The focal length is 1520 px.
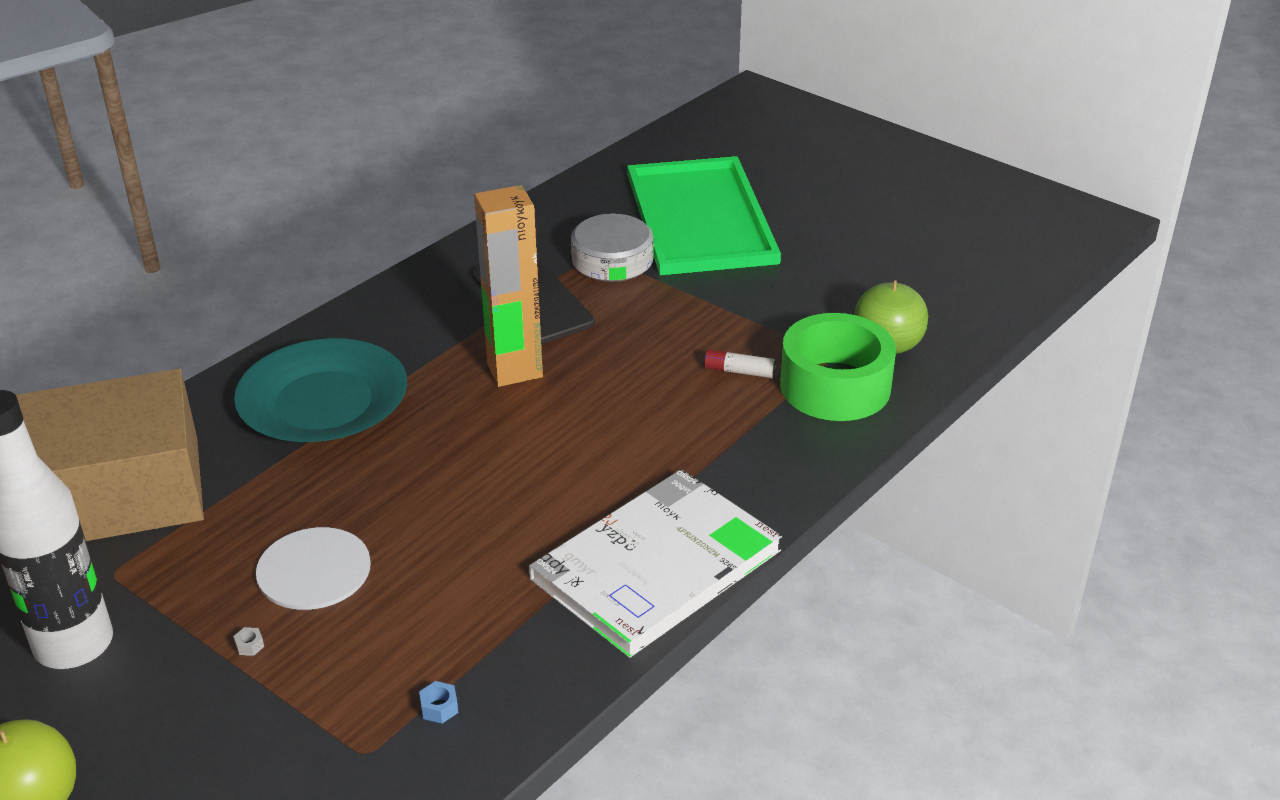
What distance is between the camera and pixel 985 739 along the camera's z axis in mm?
1925

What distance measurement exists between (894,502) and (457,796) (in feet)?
3.958

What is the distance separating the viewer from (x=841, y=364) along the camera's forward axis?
1.453 metres

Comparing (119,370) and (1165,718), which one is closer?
(1165,718)

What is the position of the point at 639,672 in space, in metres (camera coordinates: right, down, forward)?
(0.000, 0.205, 1.147)

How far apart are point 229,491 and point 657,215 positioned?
584mm

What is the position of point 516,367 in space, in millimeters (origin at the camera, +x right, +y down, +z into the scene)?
(-115, -30, 1417)

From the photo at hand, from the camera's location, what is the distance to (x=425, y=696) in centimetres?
110.9

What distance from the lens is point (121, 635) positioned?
1177 mm

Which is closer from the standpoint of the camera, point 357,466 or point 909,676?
point 357,466

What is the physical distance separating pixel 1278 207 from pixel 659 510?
83.99 inches

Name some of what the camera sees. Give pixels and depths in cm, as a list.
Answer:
- nut [249, 646]: 115.3 cm

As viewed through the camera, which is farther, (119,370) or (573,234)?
(119,370)

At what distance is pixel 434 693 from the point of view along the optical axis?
1119mm

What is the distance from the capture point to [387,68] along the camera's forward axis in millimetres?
3438

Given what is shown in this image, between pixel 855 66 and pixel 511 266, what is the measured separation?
0.675m

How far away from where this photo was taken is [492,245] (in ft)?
4.362

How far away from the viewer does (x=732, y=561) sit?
1216mm
